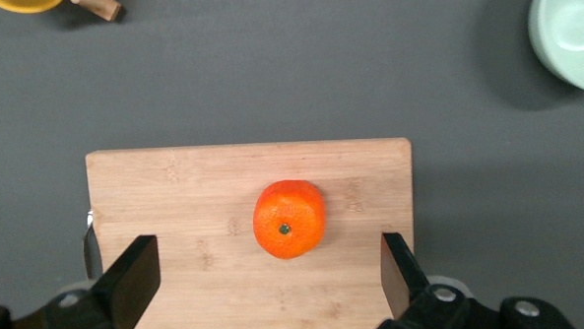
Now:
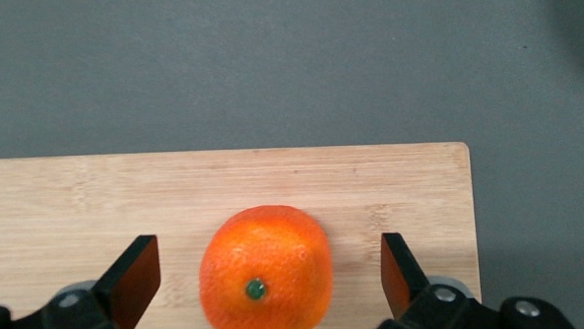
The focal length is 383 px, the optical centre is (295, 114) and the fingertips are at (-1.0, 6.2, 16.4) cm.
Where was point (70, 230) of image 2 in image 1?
[168, 193]
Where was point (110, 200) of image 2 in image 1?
[191, 176]
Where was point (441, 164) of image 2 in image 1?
[392, 153]
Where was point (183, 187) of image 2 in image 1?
[235, 168]
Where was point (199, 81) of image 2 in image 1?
[239, 97]
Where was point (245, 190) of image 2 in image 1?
[273, 169]
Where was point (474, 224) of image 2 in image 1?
[411, 188]
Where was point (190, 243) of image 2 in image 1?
[241, 200]
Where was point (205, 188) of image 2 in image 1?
[249, 168]
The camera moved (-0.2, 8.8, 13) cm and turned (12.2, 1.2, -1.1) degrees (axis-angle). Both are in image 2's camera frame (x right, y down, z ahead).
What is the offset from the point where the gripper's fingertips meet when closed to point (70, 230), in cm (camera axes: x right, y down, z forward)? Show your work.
In image 1: (168, 193)
Lens distortion: small
With the camera's turn undone = (168, 193) rotated by (-12.2, -1.2, 1.1) degrees = (147, 282)
Parallax in x = 147 - 70 = 77 px
Pixels from centre = 147 - 295 = -148 px
Depth = (focal length * move right - pixels from centre * move ahead) / parallax = (383 * (-0.2) - (-148) * 13) / 77 = (-76.6 - (-1924)) / 77 = 1847.4 / 77 = 24.0 cm
Right of the camera: about -14.3 cm
Down from the camera: about 7.3 cm
Offset = (right, down, depth) - fingertips = (-14.3, 7.3, 24.0) - (-1.0, 6.2, 16.4) = (-13.3, 1.1, 7.6) cm
Between the fingers? no
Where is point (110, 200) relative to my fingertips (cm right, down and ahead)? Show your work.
In image 1: (191, 176)
Lens distortion: small
With the camera's turn undone = (191, 176) rotated by (-12.2, -1.2, 1.1) degrees = (174, 262)
Parallax in x = 174 - 110 = 64 px
Pixels from centre = 174 - 295 = -121 px
Depth = (focal length * move right - pixels from centre * move ahead) / parallax = (383 * (-0.2) - (-121) * 13) / 64 = (-76.6 - (-1573)) / 64 = 1496.4 / 64 = 23.4 cm
Right of the camera = (x - centre x) * depth / focal length = (110 - 295) * 23.4 / 383 = -11.3 cm
Down from the camera = (y - centre y) * depth / focal length = (200 - 114) * 23.4 / 383 = 5.3 cm
Offset = (right, down, depth) - fingertips = (-11.3, 5.3, 23.4) - (-1.0, 6.2, 16.4) = (-10.3, -0.9, 7.0) cm
Between the fingers? no
